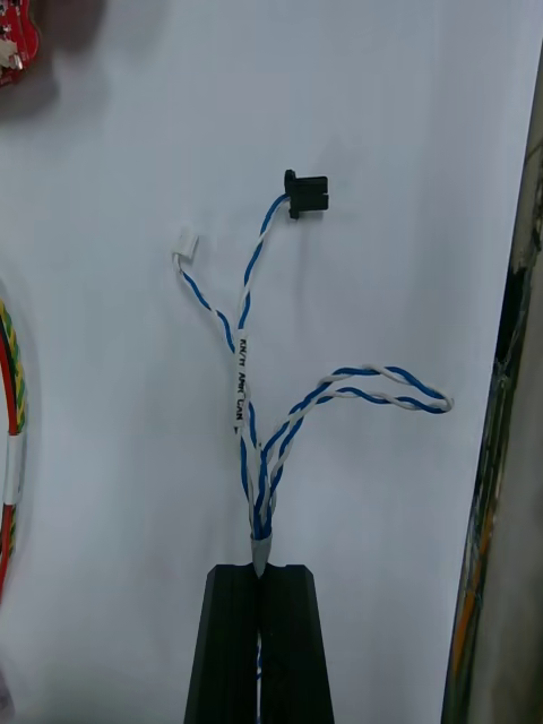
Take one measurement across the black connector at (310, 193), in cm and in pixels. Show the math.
Actual size ≈ 1.1 cm
Endpoints: (286, 195), (328, 192)
Apparent size = √((328 − 286)² + (195 − 192)²) = 42 px
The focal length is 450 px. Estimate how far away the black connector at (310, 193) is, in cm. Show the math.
Distance = focal length × actual size ÷ apparent size = 450 × 1.1 ÷ 42 = 11.8 cm
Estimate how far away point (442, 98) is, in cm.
11.1
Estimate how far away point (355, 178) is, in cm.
11.7
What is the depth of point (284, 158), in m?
0.118
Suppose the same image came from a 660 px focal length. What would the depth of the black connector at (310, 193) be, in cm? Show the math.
Distance = focal length × actual size ÷ apparent size = 660 × 1.1 ÷ 42 = 17.3 cm
